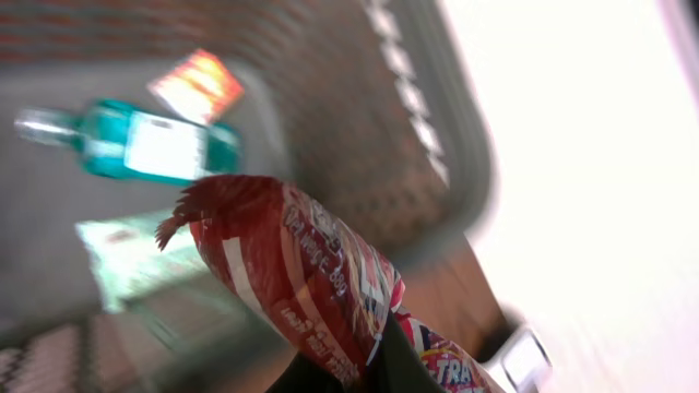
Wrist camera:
nearer to lens (the spot at (469,300) / the spot at (131,286)): The spot at (131,286).
more distant of the spot at (110,46) / the spot at (512,336): The spot at (512,336).
the spot at (364,90) / the spot at (131,286) distance: 282 millimeters.
the spot at (553,149) depth (from camera): 508 millimeters.
distance from camera to the spot at (312,42): 368 millimeters.
the spot at (364,90) range from camera: 345 millimeters.
